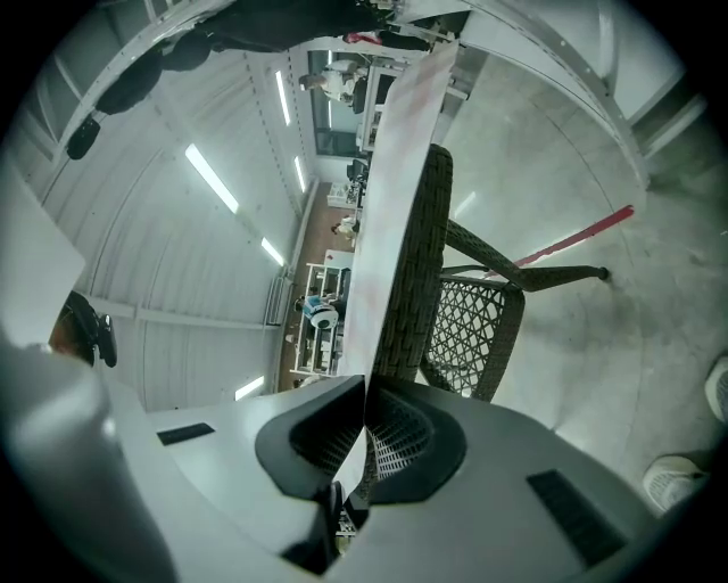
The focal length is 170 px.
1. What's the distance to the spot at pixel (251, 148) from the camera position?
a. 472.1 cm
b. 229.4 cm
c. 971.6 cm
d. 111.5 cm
b. 229.4 cm
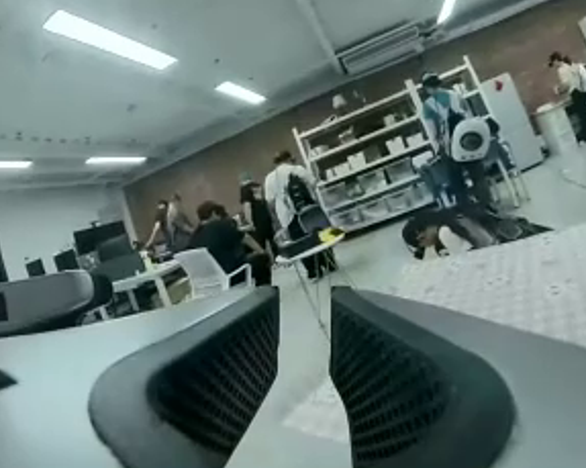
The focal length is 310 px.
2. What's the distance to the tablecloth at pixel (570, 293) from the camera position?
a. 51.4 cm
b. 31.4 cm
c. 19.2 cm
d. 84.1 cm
a. 51.4 cm
